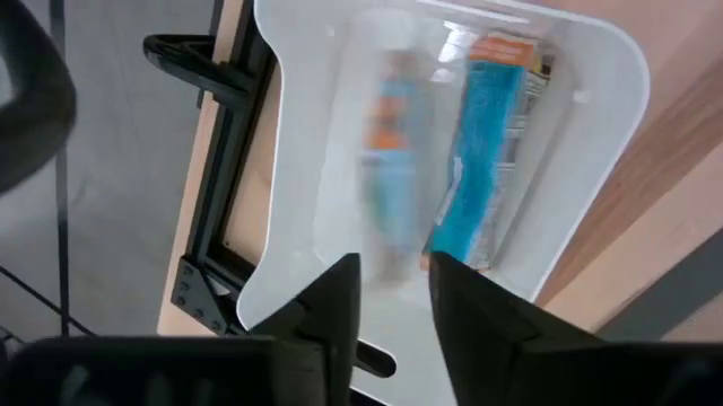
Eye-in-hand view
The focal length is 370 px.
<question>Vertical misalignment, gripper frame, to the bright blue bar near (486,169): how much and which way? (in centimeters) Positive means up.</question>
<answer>0.9</answer>
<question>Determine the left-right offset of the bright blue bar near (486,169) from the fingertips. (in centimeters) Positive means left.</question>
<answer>-5.3</answer>
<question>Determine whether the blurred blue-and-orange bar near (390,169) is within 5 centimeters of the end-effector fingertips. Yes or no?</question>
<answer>no</answer>
